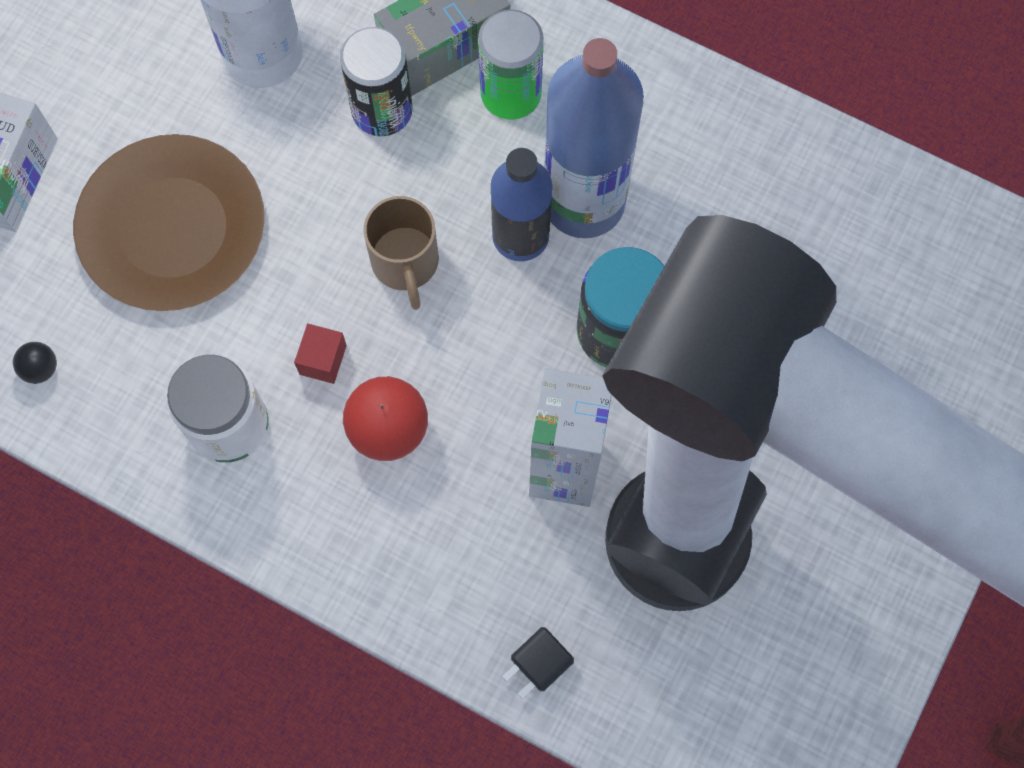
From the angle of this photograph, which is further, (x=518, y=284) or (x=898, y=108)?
(x=898, y=108)

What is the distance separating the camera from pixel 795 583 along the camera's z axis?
1.510 m

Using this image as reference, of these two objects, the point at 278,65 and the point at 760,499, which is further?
the point at 278,65

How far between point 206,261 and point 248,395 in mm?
216

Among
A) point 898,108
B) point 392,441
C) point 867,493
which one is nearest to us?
point 867,493

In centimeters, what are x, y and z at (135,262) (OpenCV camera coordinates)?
(-39.1, -12.6, 160.4)

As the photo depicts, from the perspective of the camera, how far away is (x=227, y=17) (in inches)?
60.18

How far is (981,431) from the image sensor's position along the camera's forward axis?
38.37 inches

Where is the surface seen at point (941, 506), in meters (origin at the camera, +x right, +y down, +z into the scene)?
(0.265, 0.076, 0.953)

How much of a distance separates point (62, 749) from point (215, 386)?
1.066 m

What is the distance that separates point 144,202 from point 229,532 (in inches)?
14.49

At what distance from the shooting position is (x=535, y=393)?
1566mm

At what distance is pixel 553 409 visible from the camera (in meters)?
1.340

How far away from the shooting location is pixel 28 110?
1.567m

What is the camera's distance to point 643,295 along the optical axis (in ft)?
4.790

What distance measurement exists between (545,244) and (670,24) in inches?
45.76

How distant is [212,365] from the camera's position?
4.778 feet
